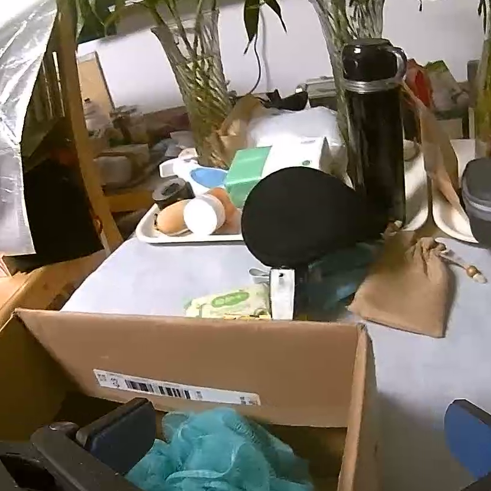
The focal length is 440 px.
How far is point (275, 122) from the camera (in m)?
0.688
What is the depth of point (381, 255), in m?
0.483
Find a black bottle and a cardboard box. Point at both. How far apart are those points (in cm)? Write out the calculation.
Black bottle: at (375, 67), depth ≈ 42.0 cm
Cardboard box: at (47, 358), depth ≈ 29.7 cm
Offset across the image ≈ 39.6 cm
Depth offset = 42.0 - 29.7 = 12.3 cm
Total distance = sqrt(offset across the image^2 + depth offset^2) = sqrt(39.6^2 + 12.3^2) = 41.5 cm
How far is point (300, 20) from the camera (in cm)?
99.8
